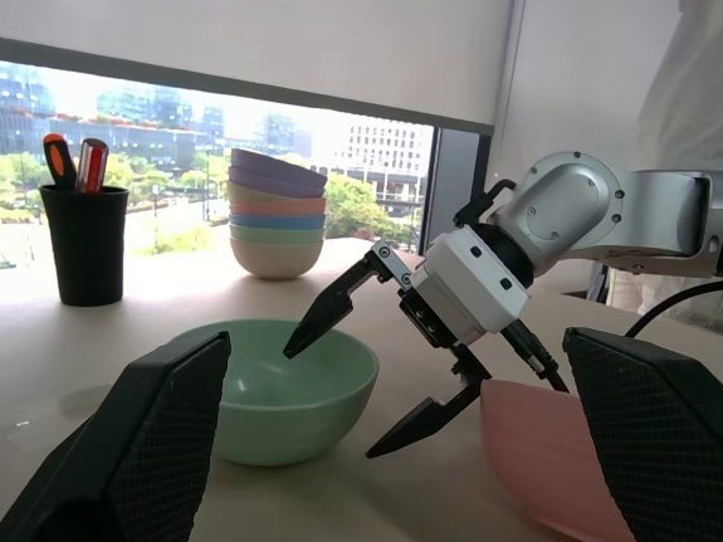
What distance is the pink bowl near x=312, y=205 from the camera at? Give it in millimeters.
About 653 millimeters

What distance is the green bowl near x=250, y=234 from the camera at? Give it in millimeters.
About 640 millimeters

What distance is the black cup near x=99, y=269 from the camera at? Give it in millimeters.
About 519 millimeters

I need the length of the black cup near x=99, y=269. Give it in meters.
About 0.118 meters

